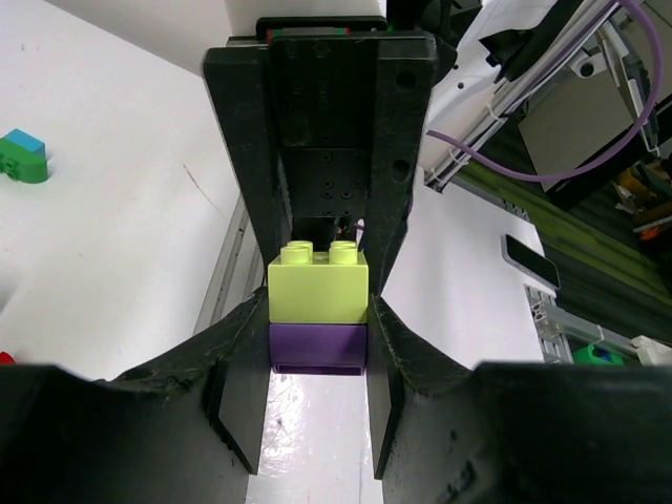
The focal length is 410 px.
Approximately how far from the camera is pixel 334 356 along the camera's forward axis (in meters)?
0.135

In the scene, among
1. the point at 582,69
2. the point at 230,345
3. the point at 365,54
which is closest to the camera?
the point at 230,345

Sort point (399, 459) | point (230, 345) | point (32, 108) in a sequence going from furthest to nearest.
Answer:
1. point (32, 108)
2. point (230, 345)
3. point (399, 459)

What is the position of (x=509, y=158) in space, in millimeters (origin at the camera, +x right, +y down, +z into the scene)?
(1391, -782, 3286)

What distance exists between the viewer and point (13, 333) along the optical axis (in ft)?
1.203

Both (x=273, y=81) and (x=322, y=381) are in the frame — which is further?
(x=322, y=381)

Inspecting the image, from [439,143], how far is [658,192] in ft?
13.446

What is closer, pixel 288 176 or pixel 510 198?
pixel 288 176

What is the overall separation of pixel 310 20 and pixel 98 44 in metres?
0.633

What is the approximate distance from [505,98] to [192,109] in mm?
520

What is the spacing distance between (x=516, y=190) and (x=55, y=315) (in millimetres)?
3109

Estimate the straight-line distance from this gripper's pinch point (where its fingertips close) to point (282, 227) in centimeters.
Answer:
4.5

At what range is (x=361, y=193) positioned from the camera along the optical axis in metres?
0.204

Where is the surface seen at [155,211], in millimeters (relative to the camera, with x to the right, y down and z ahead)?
(-223, -54, 508)

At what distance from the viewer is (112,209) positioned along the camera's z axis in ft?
1.580

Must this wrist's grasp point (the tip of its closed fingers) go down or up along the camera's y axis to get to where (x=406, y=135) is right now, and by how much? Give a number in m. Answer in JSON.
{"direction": "up", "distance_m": 0.062}

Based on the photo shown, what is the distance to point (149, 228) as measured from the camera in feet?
1.610

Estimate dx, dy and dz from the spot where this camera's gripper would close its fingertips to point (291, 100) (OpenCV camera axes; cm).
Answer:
(-1.2, -7.9, 1.5)

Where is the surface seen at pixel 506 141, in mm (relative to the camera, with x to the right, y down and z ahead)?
(1434, -962, 3448)

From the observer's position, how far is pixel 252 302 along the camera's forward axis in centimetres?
13.0

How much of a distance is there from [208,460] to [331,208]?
0.511 feet

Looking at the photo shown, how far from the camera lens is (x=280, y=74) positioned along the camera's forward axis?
0.157 metres

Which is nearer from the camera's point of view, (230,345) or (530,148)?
(230,345)

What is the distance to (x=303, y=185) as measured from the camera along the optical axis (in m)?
0.201

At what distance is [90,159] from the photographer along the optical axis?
0.505 metres

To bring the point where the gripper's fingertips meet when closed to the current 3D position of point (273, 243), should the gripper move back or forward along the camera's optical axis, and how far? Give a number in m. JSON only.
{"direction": "forward", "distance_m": 0.022}

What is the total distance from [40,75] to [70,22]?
0.465ft
